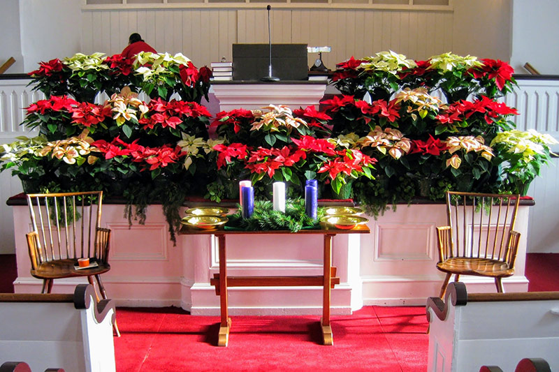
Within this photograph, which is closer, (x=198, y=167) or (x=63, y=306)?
(x=63, y=306)

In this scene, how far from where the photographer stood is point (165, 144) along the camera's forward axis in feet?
10.4

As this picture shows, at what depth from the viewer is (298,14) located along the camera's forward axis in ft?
23.8

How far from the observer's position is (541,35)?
5547mm

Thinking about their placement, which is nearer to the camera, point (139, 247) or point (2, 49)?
point (139, 247)

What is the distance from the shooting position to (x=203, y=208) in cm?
286

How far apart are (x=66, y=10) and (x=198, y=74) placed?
4.67 m

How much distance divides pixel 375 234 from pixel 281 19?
4.96 m

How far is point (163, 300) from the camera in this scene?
335 cm

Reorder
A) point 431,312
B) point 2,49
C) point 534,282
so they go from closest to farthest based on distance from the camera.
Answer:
point 431,312 < point 534,282 < point 2,49

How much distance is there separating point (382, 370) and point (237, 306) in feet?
3.64

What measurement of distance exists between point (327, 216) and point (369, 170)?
1.61 ft

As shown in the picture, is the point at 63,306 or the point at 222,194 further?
the point at 222,194

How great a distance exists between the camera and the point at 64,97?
125 inches

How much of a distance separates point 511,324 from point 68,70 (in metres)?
3.05

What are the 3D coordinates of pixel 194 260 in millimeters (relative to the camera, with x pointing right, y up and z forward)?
(-582, -512, 3184)

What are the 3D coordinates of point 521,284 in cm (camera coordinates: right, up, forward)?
(174, -71, 333)

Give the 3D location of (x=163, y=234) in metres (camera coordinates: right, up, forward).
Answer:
(-0.82, -0.34, 3.29)

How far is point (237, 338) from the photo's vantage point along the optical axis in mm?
2857

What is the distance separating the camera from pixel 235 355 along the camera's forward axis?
266 cm

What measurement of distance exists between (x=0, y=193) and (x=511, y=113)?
4832 millimetres

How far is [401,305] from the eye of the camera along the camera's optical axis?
11.0 feet

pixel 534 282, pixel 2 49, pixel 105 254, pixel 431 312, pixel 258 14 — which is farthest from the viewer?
pixel 258 14
